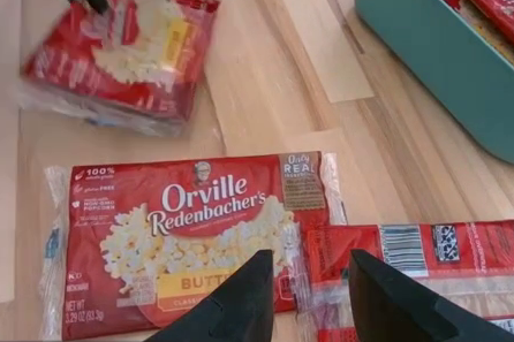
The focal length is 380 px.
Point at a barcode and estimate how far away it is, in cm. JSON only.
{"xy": [401, 241], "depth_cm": 23.4}
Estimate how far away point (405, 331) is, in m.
0.07
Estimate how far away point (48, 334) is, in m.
0.20
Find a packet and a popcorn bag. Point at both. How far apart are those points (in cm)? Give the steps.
Packet: at (112, 71), depth ≈ 25.8 cm
Popcorn bag: at (163, 225), depth ≈ 22.5 cm
Difference across the image ≈ 11.3 cm
Depth difference = 25.8 − 22.5 = 3.3 cm
Total distance = √(difference across the image² + depth difference²) = √(11.3² + 3.3²) = 11.8 cm
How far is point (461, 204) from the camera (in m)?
0.28
